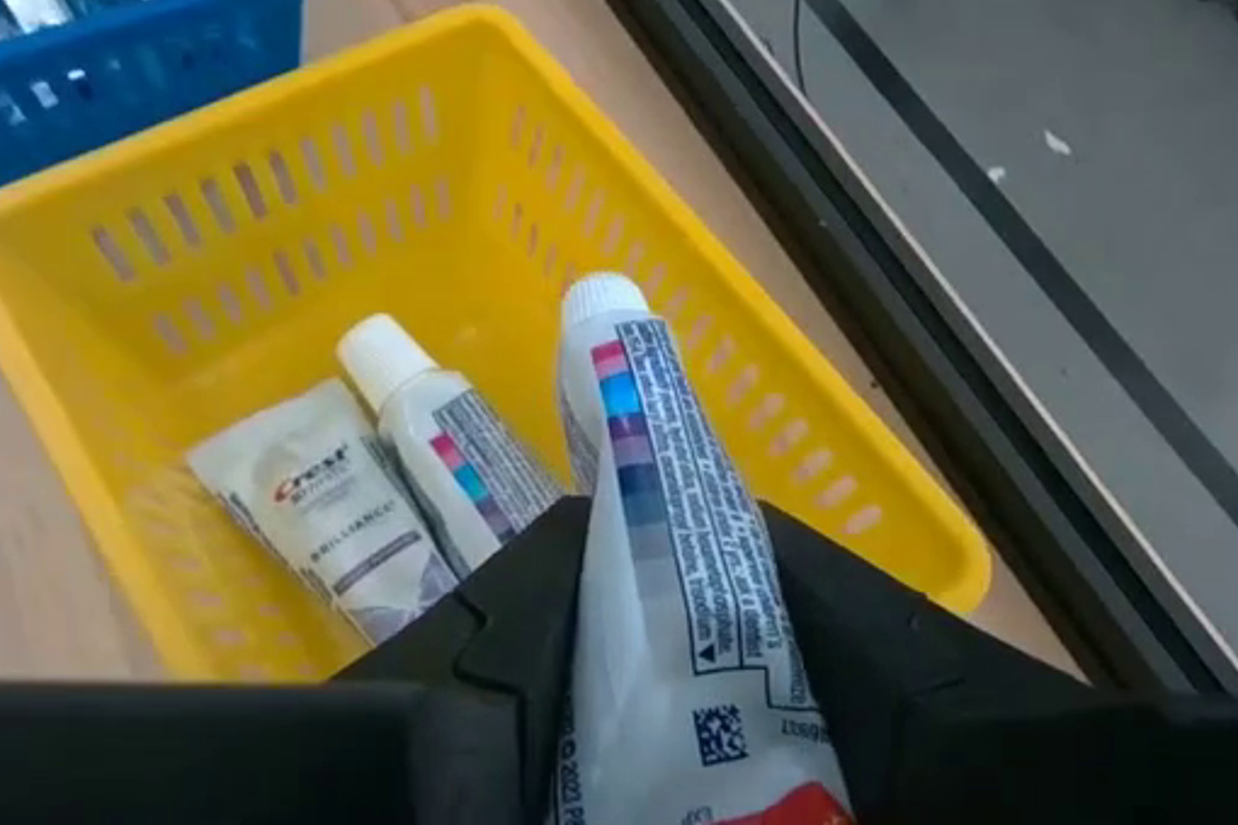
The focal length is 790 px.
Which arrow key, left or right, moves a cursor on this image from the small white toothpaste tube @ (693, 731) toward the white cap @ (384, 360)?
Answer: left
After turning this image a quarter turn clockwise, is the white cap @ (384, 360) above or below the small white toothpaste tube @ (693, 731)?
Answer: above
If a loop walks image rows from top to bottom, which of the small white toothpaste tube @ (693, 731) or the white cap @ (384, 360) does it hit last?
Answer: the small white toothpaste tube
